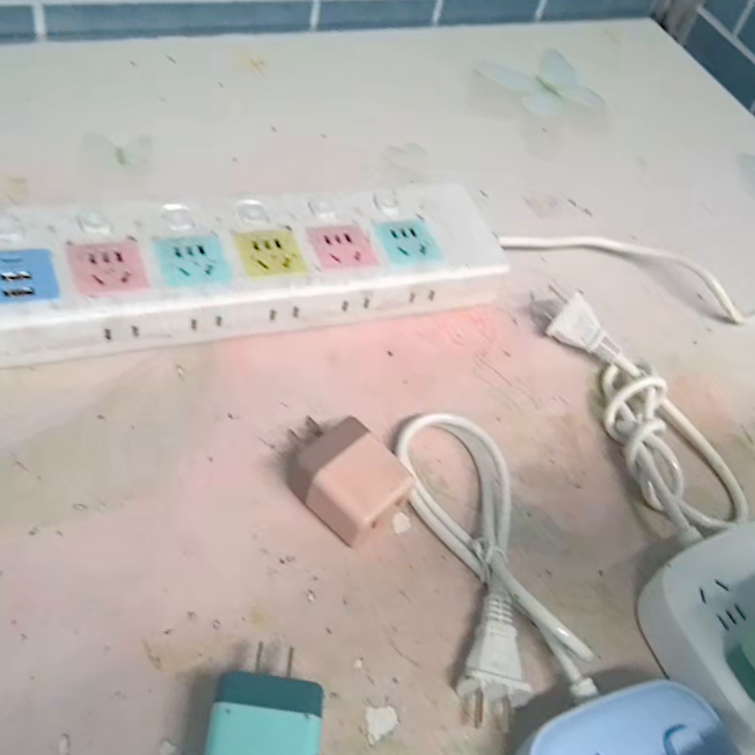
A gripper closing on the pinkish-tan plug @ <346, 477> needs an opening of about 4.8 cm.
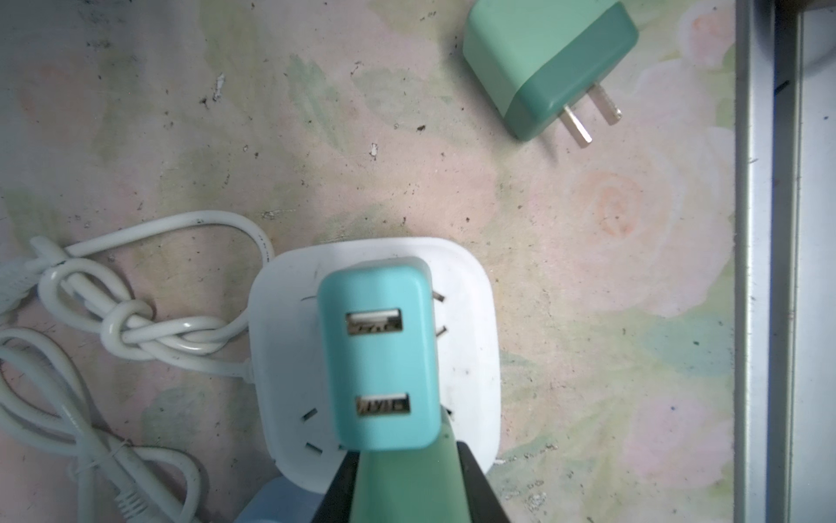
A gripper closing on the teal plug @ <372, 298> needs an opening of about 2.5 cm.
